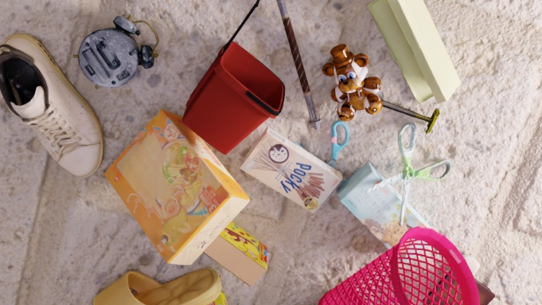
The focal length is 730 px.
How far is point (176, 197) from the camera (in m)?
1.08
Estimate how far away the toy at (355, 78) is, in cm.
114.7
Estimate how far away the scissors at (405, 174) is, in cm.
119.6
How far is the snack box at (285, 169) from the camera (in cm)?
119.6
